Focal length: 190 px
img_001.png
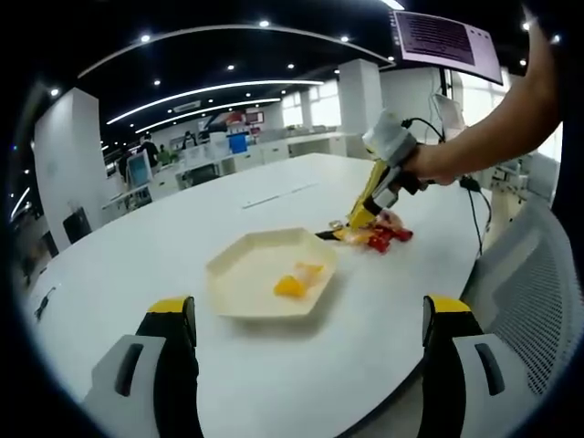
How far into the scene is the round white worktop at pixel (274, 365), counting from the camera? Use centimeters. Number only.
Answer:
16.6
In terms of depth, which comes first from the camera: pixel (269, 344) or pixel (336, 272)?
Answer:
pixel (269, 344)
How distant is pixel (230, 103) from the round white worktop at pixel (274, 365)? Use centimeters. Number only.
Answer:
711.5
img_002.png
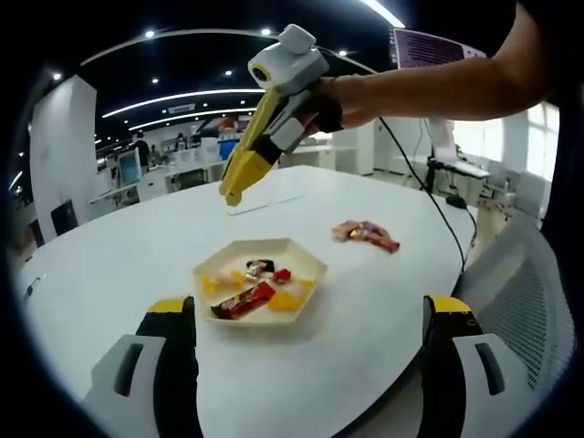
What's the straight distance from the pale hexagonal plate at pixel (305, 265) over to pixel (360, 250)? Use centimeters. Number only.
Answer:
13.0
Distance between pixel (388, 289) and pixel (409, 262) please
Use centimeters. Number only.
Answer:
9.4
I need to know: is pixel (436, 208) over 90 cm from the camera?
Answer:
No.
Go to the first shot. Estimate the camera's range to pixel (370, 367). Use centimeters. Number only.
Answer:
15.1
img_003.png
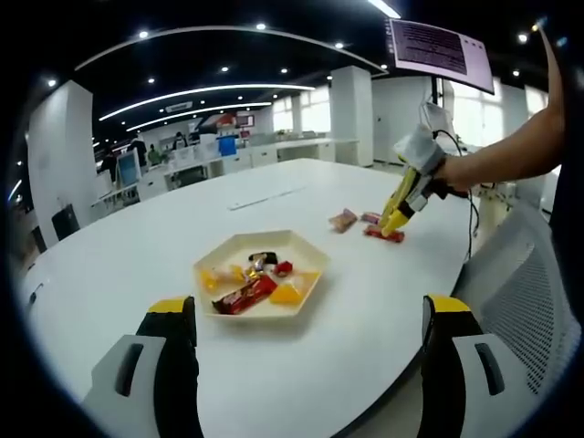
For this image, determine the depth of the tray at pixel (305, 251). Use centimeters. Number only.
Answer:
33.3
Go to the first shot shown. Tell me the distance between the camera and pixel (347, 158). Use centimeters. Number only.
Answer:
110.6
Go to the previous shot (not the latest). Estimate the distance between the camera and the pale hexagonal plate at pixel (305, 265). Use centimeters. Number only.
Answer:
32.8
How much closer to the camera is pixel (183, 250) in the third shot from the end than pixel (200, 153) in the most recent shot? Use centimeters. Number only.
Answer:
175.8
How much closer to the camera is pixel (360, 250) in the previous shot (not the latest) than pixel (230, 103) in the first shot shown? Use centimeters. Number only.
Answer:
504.3
